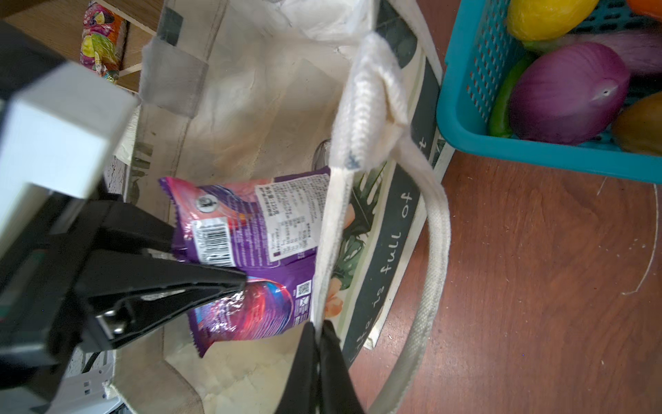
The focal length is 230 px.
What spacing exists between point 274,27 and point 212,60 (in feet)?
0.158

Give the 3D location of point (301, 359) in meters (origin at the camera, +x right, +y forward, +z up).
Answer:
(-0.005, 0.072, -0.046)

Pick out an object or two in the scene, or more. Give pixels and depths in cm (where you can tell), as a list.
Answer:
- cord handle [435, 222]
- turquoise basket [502, 143]: 16.1 cm
- purple snack packet [251, 222]: 13.7 cm
- open canvas tote [251, 107]: 20.0 cm

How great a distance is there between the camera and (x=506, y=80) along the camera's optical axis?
0.748ft

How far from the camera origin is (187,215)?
12.7 centimetres

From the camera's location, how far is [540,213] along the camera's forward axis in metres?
0.228

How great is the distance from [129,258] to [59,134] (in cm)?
7.6

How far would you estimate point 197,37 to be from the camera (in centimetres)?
14.9

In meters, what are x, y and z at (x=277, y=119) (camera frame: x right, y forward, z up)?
(-0.037, 0.219, 0.072)

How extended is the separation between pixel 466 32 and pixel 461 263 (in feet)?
0.687

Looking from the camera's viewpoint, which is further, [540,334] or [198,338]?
[540,334]

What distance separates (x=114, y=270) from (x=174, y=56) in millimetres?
124

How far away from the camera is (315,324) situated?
8.6cm

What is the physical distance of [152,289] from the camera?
123 mm

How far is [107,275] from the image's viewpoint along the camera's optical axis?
0.114 metres

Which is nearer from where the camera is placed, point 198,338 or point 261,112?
point 198,338

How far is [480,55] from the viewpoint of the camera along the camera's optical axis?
193mm
